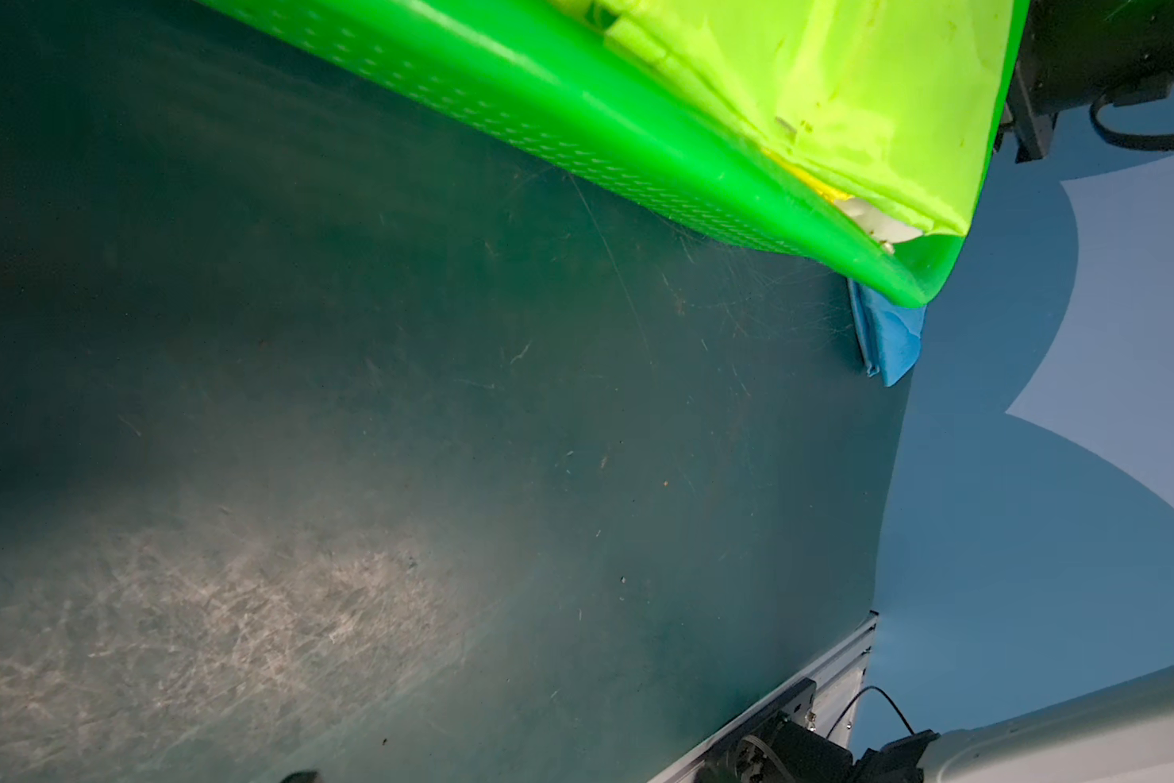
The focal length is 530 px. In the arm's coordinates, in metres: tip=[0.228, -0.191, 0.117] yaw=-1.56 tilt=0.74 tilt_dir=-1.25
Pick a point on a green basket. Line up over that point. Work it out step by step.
Green basket: pixel (436, 28)
Going straight down, the gripper lands at: (307, 548)
Gap right in the picture ≈ -0.009 m (measured parallel to the ground, though from here the point appears right of the landing spot)
Gap up in the picture ≈ 0.103 m
Picture right, in the arm's axes = (cos(yaw), sin(yaw)) = (cos(-1.56), sin(-1.56)) = (0.011, -1.000)
Picture up, in the arm's axes = (-sin(yaw), cos(yaw)) = (1.000, 0.011)
Move = gap right × picture right + gap up × picture up = -0.009 × (0.011, -1.000) + 0.103 × (1.000, 0.011) = (0.103, 0.010) m
Goal = tip + move = (0.228, -0.191) + (0.103, 0.010) = (0.331, -0.181) m
Distance to move = √(0.103² + 0.010²) = 0.103 m
Lined up already (within 0.02 m)? 0.103 ≥ 0.02, so no
